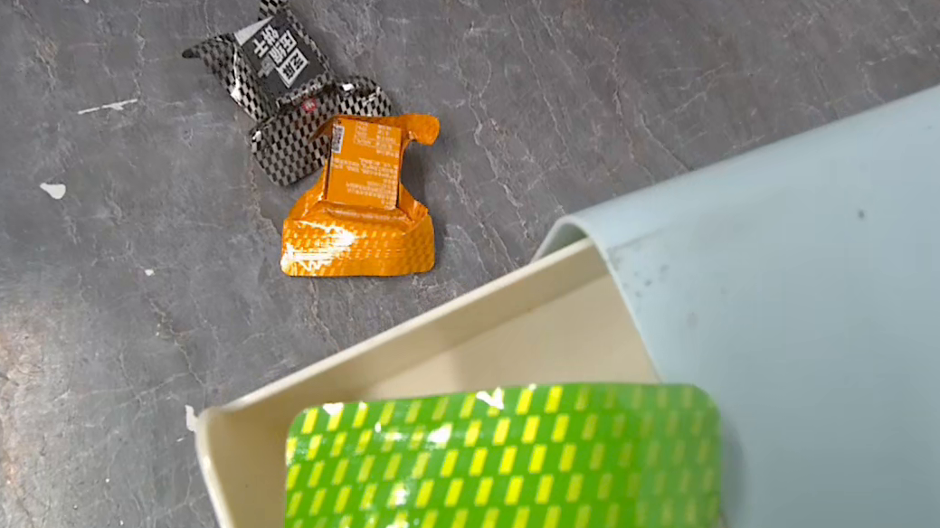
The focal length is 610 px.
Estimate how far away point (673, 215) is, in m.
0.124
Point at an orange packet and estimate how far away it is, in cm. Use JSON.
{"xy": [355, 228], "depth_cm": 27.2}
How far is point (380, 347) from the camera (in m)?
0.132
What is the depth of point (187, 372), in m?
0.255
